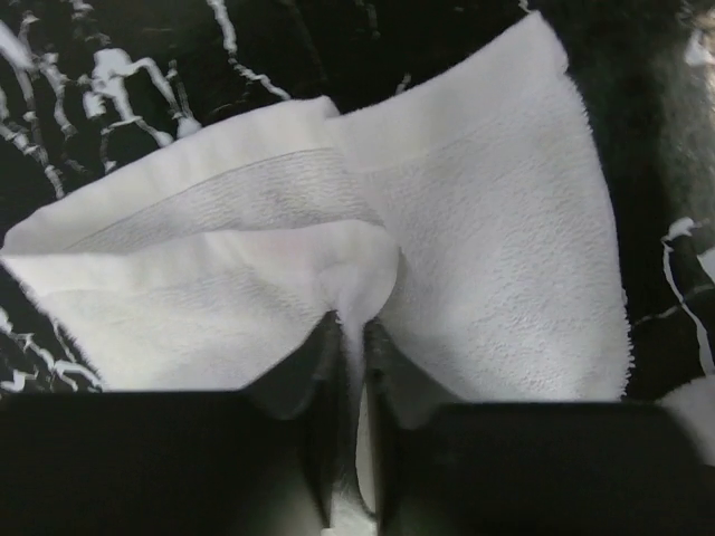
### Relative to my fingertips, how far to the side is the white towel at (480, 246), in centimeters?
3.9 centimeters to the right, roughly.

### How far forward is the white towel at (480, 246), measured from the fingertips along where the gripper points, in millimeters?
Roughly 9 millimeters ahead of the tips.

